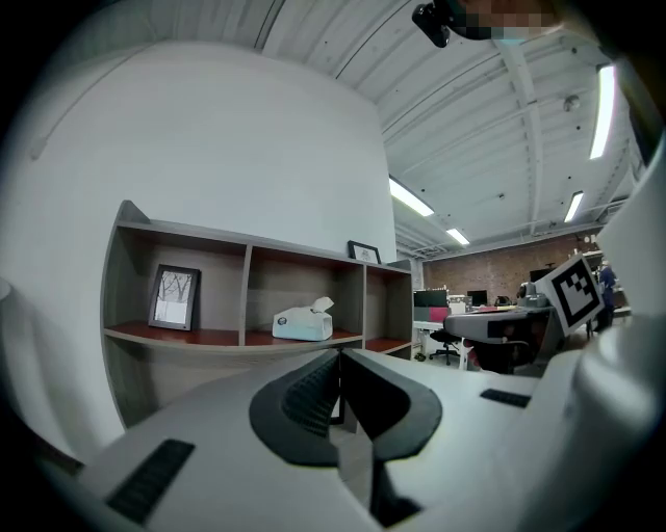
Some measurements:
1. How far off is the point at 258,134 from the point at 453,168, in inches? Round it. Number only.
97
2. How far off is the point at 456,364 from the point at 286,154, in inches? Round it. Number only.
131
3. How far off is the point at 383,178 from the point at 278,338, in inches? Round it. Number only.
37
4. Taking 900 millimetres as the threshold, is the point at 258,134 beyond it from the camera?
no
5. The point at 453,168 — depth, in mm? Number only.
1680
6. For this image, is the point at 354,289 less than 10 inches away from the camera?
no
